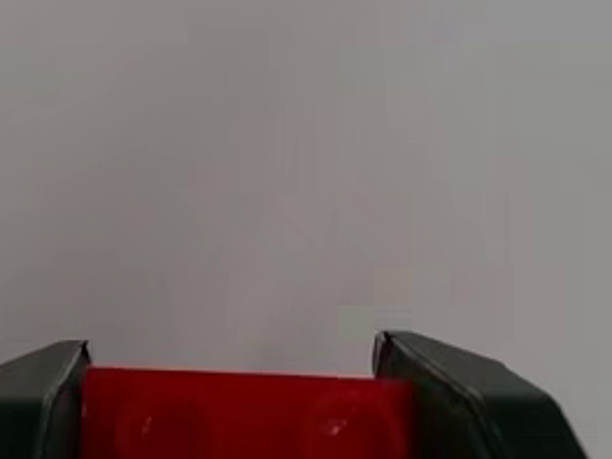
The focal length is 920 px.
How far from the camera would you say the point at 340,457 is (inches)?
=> That's 3.1 in.
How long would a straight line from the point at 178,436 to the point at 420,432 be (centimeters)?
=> Roughly 2.1 cm.
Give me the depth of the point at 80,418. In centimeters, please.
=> The camera is 7.7 cm from the point at 80,418.
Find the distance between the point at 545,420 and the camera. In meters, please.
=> Around 0.072 m.
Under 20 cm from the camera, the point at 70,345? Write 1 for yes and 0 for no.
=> 1
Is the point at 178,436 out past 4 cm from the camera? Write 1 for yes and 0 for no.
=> 1
